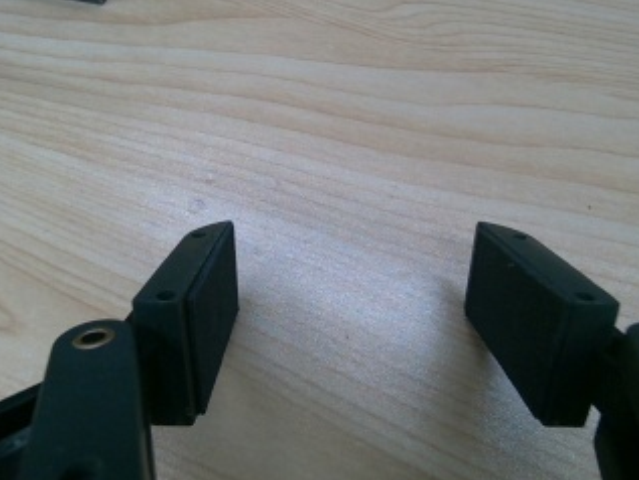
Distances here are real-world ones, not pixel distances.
dist the spot at 412,456 to the spot at 492,138: 4 inches
the spot at 184,416 vs the spot at 462,172 closest: the spot at 184,416
the spot at 184,416 ↔ the spot at 386,210 distance: 3 inches
estimated 3D distance, the spot at 462,172 to the spot at 206,232: 3 inches
the spot at 452,83 or the spot at 386,210 in front: the spot at 386,210
the spot at 492,138 vs the spot at 206,232 farther: the spot at 492,138
